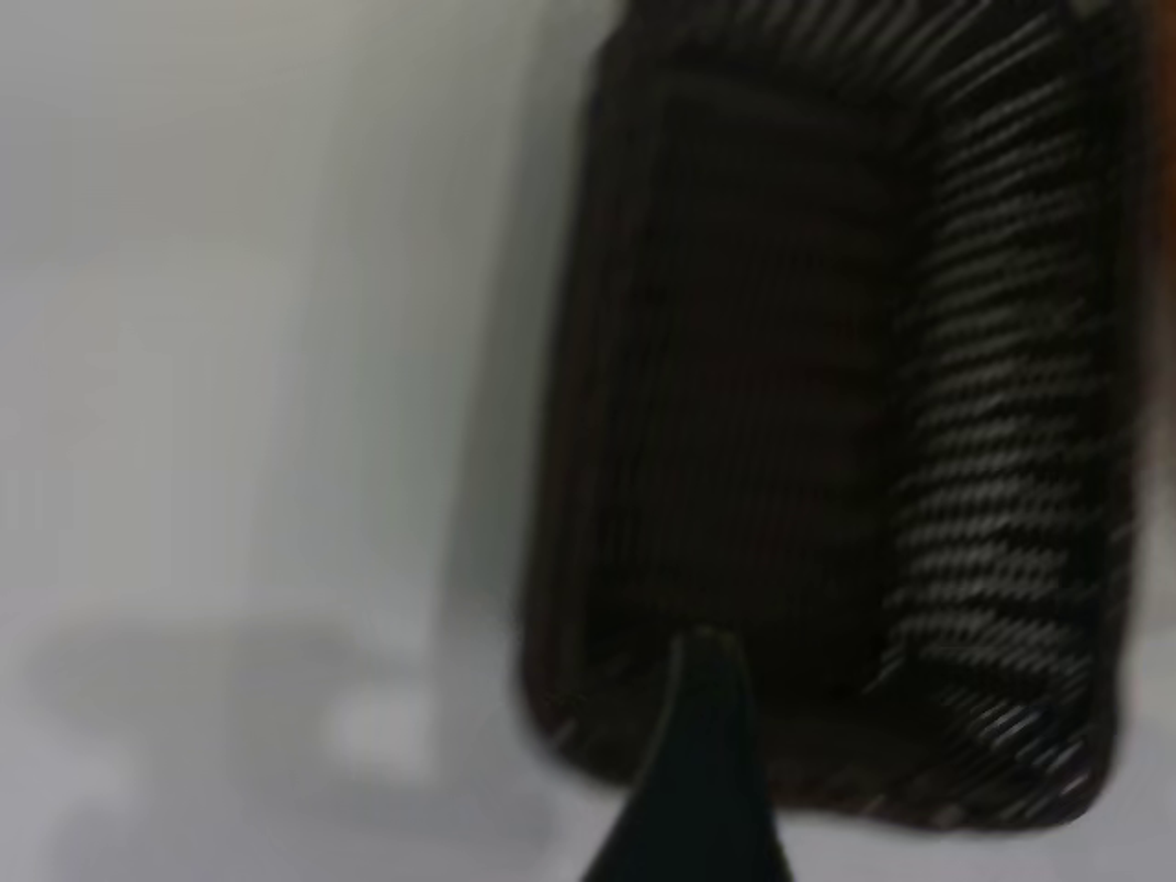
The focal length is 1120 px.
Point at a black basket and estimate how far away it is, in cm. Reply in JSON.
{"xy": [829, 405], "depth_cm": 43.8}
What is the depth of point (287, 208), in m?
0.408
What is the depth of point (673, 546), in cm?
41.1
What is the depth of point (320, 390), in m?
0.399
